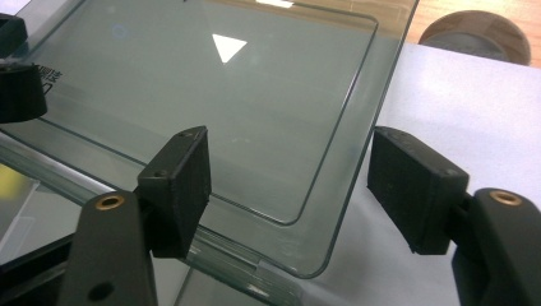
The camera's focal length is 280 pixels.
**camera distance: point (203, 123) less than point (69, 70)? Return JSON.**
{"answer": true}

**Straight-line distance, point (203, 123) to point (332, 121) in cm? Return JSON.**
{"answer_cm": 5.9}

**From this vantage point, how far off is point (350, 279) in cm? Return JSON.**
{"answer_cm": 10.7}

**How far from the camera would you say point (363, 163) is in cm? Return JSON.**
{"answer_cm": 11.3}

**For this image, determine the depth of point (454, 109). Give it in cm. Return JSON.**
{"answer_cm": 11.5}

